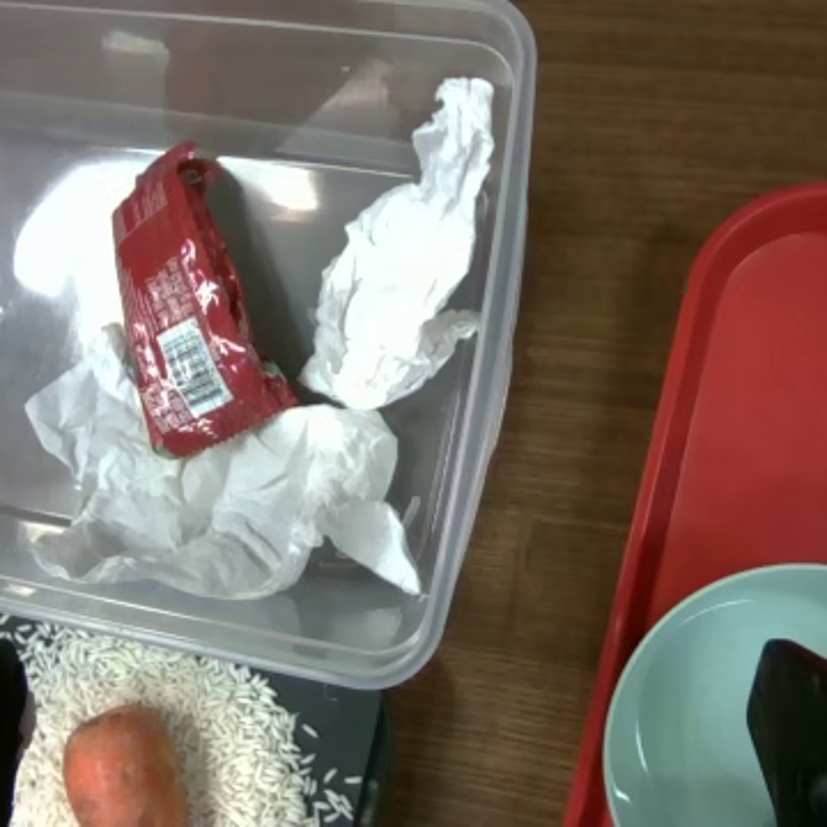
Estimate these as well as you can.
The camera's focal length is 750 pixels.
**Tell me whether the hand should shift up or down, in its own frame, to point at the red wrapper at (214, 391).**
down

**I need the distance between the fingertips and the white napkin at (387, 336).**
170 millimetres

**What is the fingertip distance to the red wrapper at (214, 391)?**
184 millimetres

